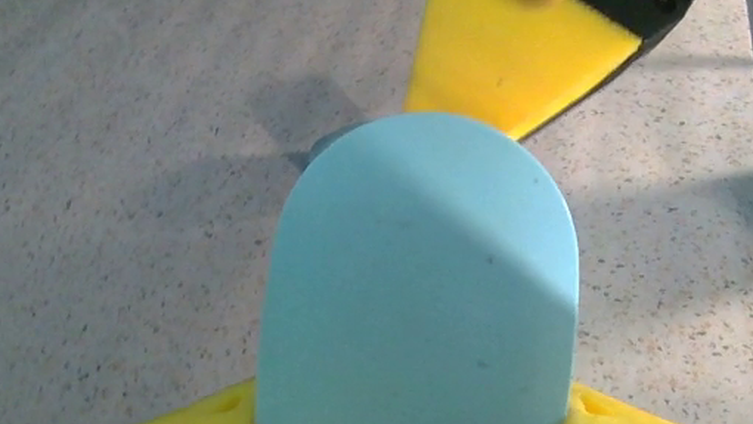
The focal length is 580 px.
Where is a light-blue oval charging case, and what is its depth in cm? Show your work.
Position in the image: (423, 302)
Opposite edges: (261, 324), (571, 355)
Size in pixels = sqrt((571 - 261)^2 + (355 - 324)^2) = 312 px
True size: about 3.8 cm
Distance from the camera = focal length * true size / size in pixels = 580 * 3.8 / 312 = 7.1 cm
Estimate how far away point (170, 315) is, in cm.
30.8
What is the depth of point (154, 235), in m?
0.340
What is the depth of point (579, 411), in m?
0.073
